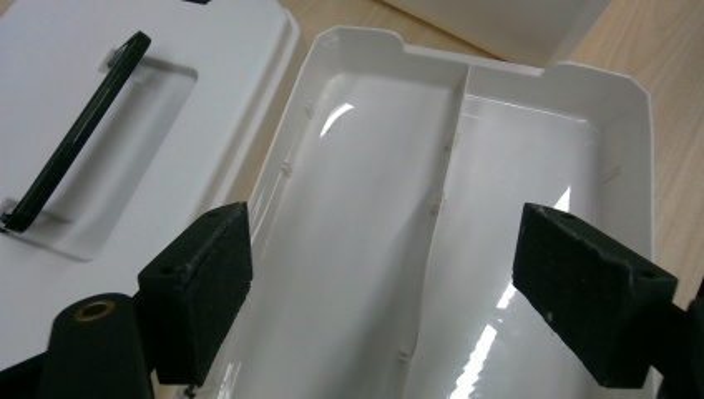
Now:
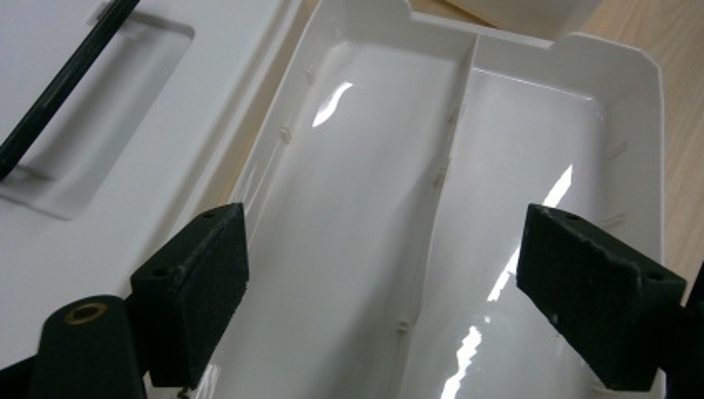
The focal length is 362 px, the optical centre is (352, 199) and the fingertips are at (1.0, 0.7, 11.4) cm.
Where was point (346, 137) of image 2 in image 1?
[345, 167]
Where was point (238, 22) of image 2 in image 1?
[238, 62]
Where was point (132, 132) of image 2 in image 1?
[143, 172]
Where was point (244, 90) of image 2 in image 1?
[246, 128]
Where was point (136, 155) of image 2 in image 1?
[148, 196]
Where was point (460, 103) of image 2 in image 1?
[455, 132]
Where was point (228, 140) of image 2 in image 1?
[232, 176]
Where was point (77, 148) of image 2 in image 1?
[92, 190]
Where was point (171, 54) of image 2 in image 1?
[177, 95]
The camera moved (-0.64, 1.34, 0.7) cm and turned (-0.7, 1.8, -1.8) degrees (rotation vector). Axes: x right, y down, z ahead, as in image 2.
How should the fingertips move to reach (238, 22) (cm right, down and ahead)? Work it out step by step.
Same point in image 1: (238, 62)
Lens distortion: small
With the camera's turn undone = (238, 62) rotated by (0.7, -1.8, 1.8) degrees = (229, 52)
Disparity in y = 52 - 22 = 30 px
Pixels from centre = 52 - 199 = -147 px
Depth = (focal length * move down - pixels from centre * move ahead) / disparity = (362 * 1.34 - (-147) * 0.7) / 30 = (485.08 - (-102.9)) / 30 = 587.98 / 30 = 19.6 cm
Right of the camera = (x - centre x) * depth / focal length = (238 - 352) * 19.6 / 362 = -6.2 cm
Down from the camera = (y - centre y) * depth / focal length = (22 - 199) * 19.6 / 362 = -9.6 cm
From the fingertips = (right, down, depth) - fingertips = (-6.2, -9.6, 19.6) - (1.0, 0.7, 11.4) = (-7.2, -10.3, 8.2) cm
Between the fingers? no
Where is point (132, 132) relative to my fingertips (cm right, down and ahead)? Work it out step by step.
Same point in image 1: (143, 172)
Lens distortion: small
With the camera's turn undone = (143, 172) rotated by (0.7, -1.8, 1.8) degrees = (128, 160)
Disparity in y = 160 - 132 = 28 px
Pixels from centre = 160 - 199 = -39 px
Depth = (focal length * move down - pixels from centre * move ahead) / disparity = (362 * 1.34 - (-39) * 0.7) / 28 = (485.08 - (-27.3)) / 28 = 512.38 / 28 = 18.3 cm
Right of the camera ≈ -11.3 cm
Down from the camera ≈ -3.5 cm
From the fingertips = (right, down, depth) - fingertips = (-11.3, -3.5, 18.3) - (1.0, 0.7, 11.4) = (-12.3, -4.2, 6.9) cm
Between the fingers? no
